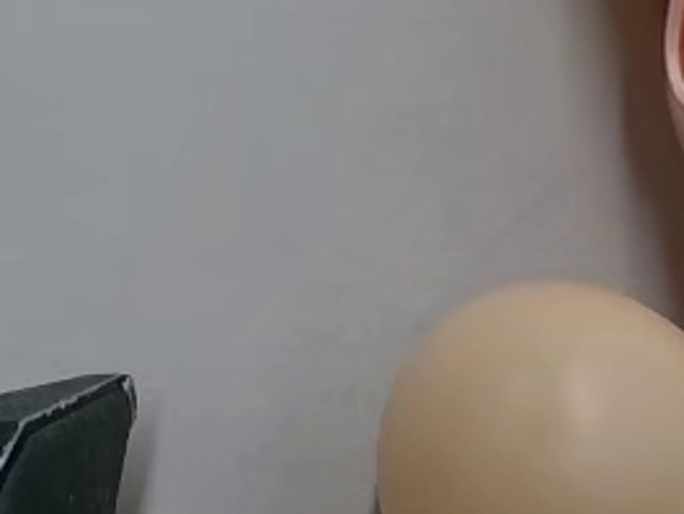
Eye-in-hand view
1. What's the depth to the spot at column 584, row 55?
About 155 millimeters.
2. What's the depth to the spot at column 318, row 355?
About 122 millimeters.
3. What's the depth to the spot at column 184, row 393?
About 116 millimeters.
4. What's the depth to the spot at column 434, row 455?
About 93 millimeters.
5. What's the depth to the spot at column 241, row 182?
About 132 millimeters.
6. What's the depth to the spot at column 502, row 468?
About 89 millimeters.
